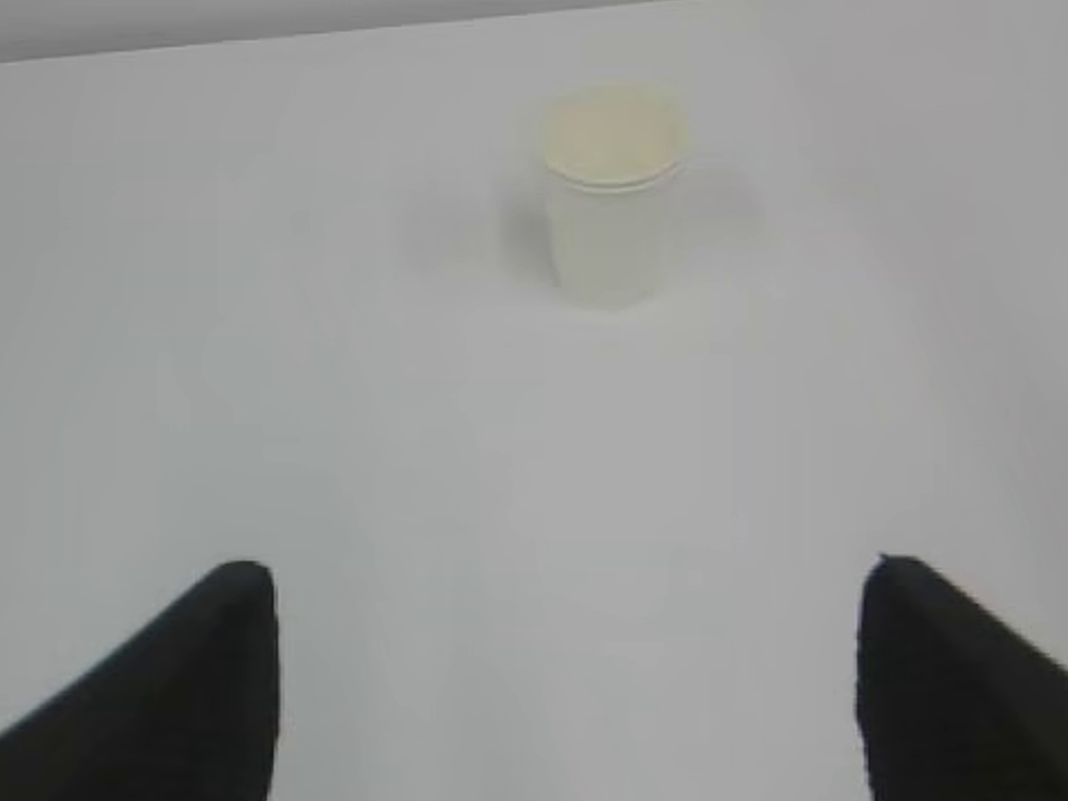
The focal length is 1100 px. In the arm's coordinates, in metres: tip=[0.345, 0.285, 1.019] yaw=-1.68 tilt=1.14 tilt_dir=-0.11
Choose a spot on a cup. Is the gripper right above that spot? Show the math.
Cup: at (611, 194)
Where the gripper would land: below the image
Offset right in the image: about 0.022 m
Offset up in the image: about 0.319 m
Image right, in the arm's axes = (cos(yaw), sin(yaw)) = (cos(-1.68), sin(-1.68)) = (-0.109, -0.994)
Image up, in the arm's axes = (-sin(yaw), cos(yaw)) = (0.994, -0.109)
Move = offset right * image right + offset up * image up = 0.022 * (-0.109, -0.994) + 0.319 * (0.994, -0.109) = (0.315, -0.057) m
Target = tip + move = (0.345, 0.285) + (0.315, -0.057) = (0.660, 0.228) m
Distance to move = sqrt(0.315^2 + (-0.057)^2) = 0.320 m
Lined up (within 0.02 m)? 0.320 >= 0.02, so no
